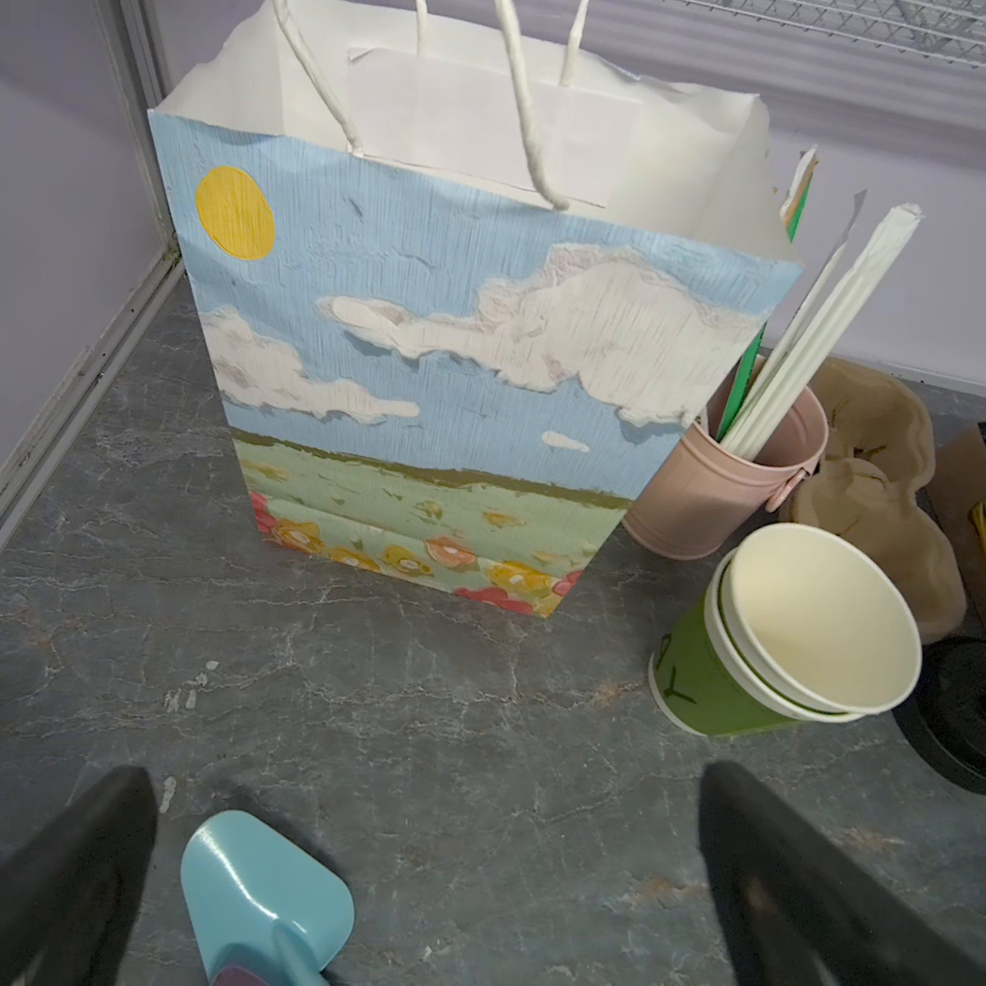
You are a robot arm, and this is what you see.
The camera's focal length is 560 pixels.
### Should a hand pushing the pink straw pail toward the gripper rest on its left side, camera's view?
no

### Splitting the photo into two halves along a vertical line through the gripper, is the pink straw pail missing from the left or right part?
left

